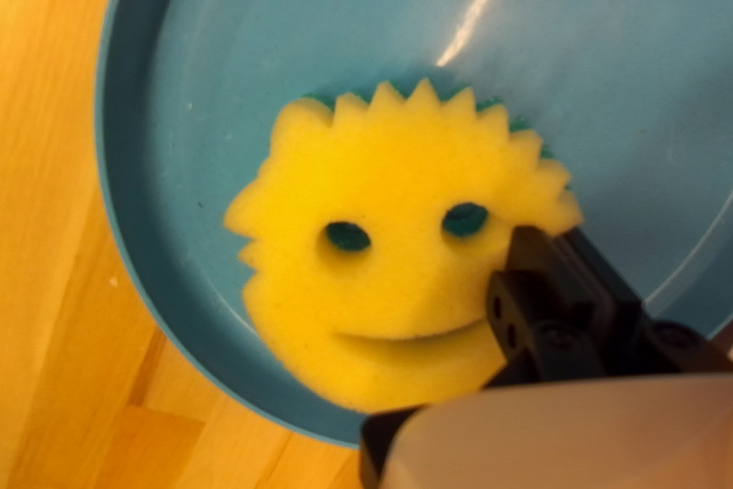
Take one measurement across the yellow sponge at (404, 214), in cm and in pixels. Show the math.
True span ≈ 9.7 cm
Edge pixels: (311, 389), (471, 90)
Span in pixels = √((471 − 311)² + (389 − 90)²) = 339 px
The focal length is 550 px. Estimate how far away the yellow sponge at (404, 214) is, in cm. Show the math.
Depth = focal length × true span ÷ span in pixels = 550 × 9.7 ÷ 339 = 15.7 cm
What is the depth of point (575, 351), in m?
0.107
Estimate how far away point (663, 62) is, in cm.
18.9
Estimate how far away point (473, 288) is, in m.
0.157
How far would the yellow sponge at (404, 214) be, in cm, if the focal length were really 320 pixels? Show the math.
Depth = focal length × true span ÷ span in pixels = 320 × 9.7 ÷ 339 = 9.2 cm
